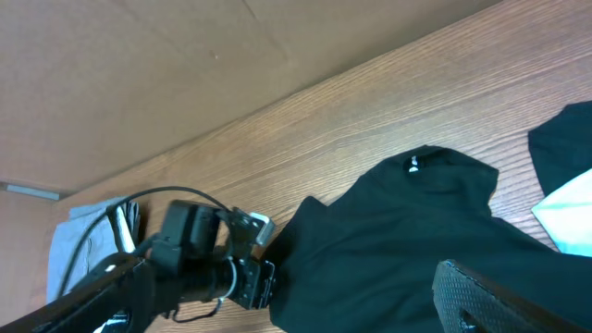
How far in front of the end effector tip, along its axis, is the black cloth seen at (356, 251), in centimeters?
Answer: around 31.9 cm
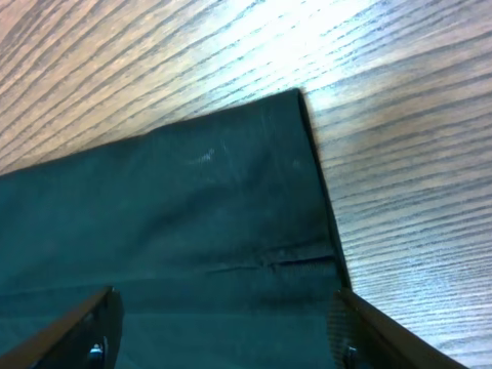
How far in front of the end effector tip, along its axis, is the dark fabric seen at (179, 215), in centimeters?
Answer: around 12.0 cm
